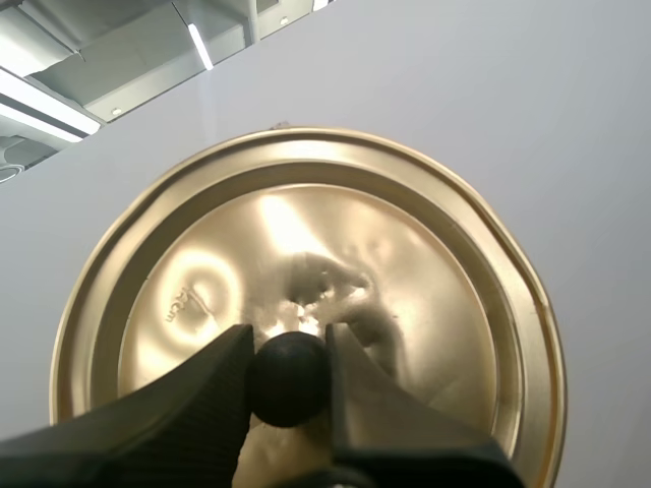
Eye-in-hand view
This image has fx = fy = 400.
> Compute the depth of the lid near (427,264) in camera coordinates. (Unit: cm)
14.9 centimetres or so.
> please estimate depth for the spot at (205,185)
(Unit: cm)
I'd estimate 15.1 centimetres.
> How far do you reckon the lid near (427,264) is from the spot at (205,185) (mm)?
I get 89 millimetres.
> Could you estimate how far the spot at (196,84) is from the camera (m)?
Its depth is about 0.345 metres.
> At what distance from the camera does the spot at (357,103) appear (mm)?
About 350 millimetres from the camera.
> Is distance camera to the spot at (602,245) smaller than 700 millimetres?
yes
